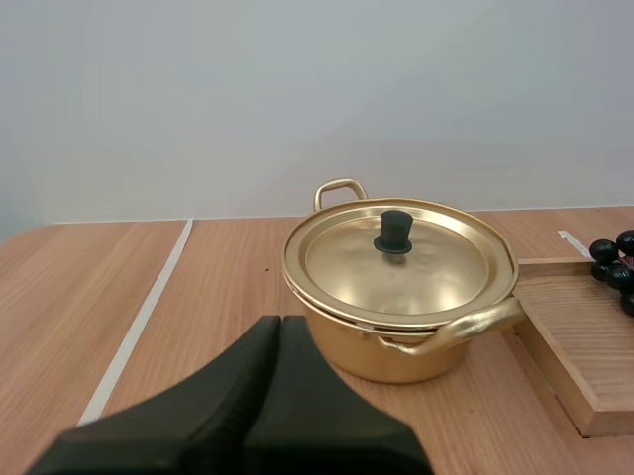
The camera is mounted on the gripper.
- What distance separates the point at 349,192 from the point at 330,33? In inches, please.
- That's roughly 7.1 in.
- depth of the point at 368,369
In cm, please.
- Roughly 26.2 cm from the viewpoint.
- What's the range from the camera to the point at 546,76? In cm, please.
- About 41.9 cm.
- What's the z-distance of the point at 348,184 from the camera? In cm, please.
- It's 36.6 cm away.
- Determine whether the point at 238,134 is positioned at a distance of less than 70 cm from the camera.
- yes
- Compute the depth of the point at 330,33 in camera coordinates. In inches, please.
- Depth: 15.2 in.
